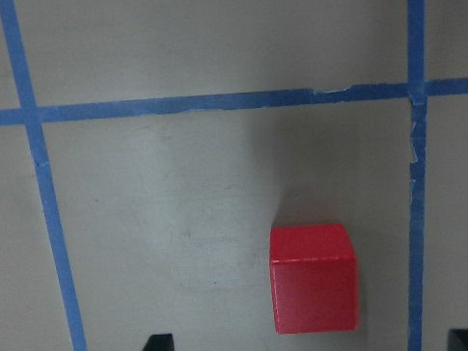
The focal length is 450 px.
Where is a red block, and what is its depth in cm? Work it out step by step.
Location: (314, 268)
Endpoints: (311, 225), (317, 331)
Size in the image = √((317 − 311)² + (331 − 225)²) = 106 px
True size ≈ 6.4 cm
Distance = focal length × true size ÷ size in the image = 450 × 6.4 ÷ 106 = 27.2 cm
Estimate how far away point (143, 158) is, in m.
0.277
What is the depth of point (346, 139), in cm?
27.2
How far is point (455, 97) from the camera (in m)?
0.264
